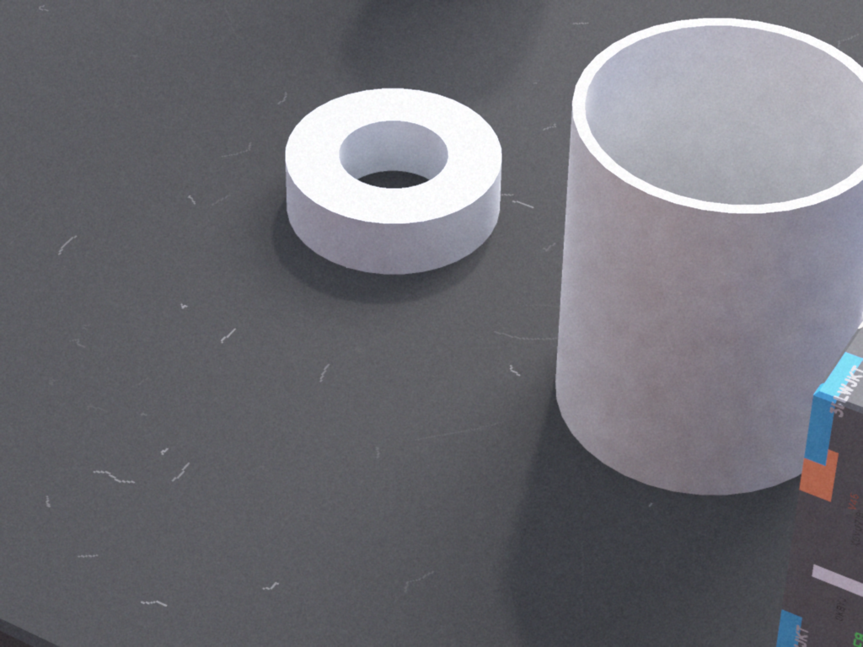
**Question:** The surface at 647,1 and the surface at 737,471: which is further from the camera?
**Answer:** the surface at 647,1

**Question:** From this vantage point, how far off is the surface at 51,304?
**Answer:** 77.6 centimeters

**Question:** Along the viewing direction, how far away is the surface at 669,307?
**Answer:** 68.4 centimeters

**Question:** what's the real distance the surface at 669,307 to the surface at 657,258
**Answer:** 1.5 centimeters

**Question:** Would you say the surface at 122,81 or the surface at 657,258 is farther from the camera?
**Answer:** the surface at 122,81

